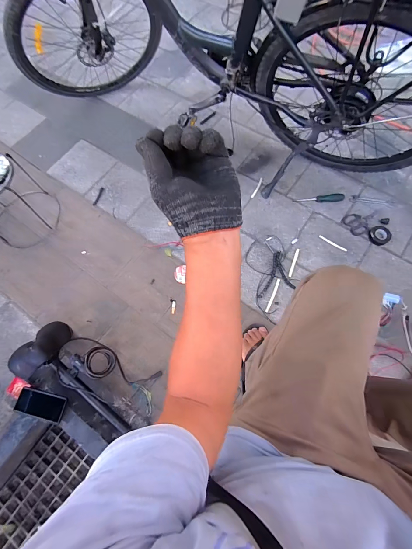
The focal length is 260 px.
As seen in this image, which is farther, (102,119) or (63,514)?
(102,119)

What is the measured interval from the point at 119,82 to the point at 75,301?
1.162 m

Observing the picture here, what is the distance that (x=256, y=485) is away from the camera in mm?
311

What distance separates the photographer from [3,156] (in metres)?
0.920

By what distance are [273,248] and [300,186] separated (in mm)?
324

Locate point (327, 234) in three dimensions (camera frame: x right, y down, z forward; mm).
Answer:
(483, -161, 1052)

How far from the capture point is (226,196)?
30.2cm

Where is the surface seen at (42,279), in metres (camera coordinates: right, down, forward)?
(-0.643, 0.021, 1.039)

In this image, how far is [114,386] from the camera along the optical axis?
0.875 meters

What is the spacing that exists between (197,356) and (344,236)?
939 mm

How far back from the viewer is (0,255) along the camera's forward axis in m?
1.079

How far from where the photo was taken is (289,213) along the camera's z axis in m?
1.090

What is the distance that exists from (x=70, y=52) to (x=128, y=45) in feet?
0.935

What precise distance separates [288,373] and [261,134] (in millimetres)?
1148

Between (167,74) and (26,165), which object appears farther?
(167,74)

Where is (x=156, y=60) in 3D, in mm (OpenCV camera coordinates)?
(-267, -1161, 1433)

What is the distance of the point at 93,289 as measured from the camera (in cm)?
102.0

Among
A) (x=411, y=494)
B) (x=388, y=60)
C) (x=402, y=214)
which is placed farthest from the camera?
(x=402, y=214)

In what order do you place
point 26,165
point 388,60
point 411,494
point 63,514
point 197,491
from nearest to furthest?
point 63,514, point 197,491, point 411,494, point 388,60, point 26,165

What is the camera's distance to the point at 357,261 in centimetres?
100.1

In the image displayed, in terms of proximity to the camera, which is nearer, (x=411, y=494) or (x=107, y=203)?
(x=411, y=494)

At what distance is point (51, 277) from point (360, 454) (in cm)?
108.5

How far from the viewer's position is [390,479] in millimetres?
395
